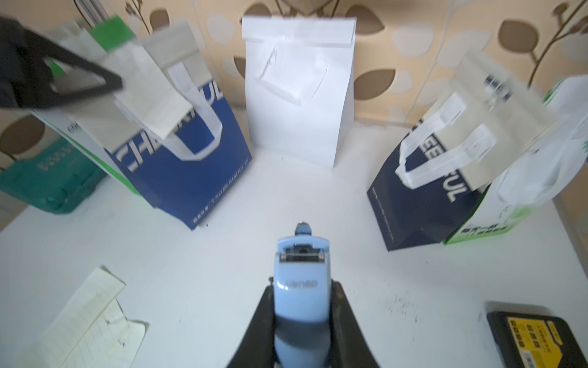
### What's the distance from my viewpoint to the blue-and-white paper bag at [190, 178]?
approx. 37.0 centimetres

### depth from camera for the spot at pixel [99, 109]
approx. 25.3 centimetres

### Please report the distance between the lens and the spot at pixel [327, 278].
approx. 8.5 centimetres

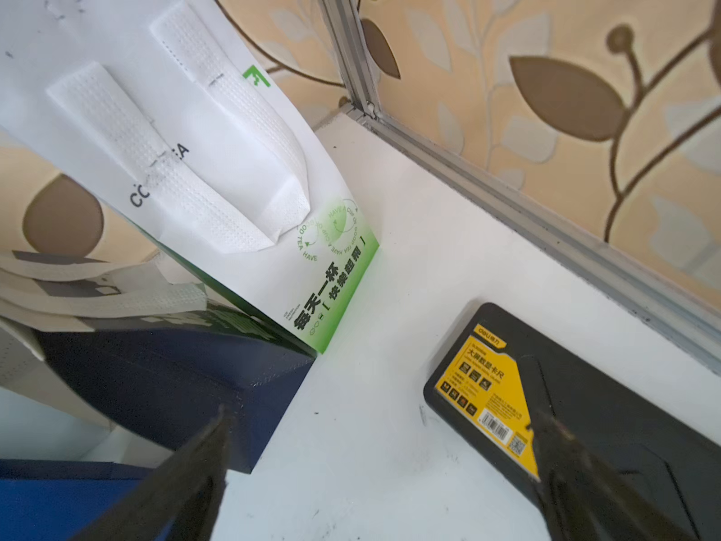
### What's the distance from my viewpoint to the yellow label at [484, 386]?
approx. 21.6 centimetres

### depth from camera for the spot at pixel [222, 269]
approx. 19.7 centimetres

### Please report the distance between the lens and the spot at pixel [302, 430].
approx. 26.7 centimetres

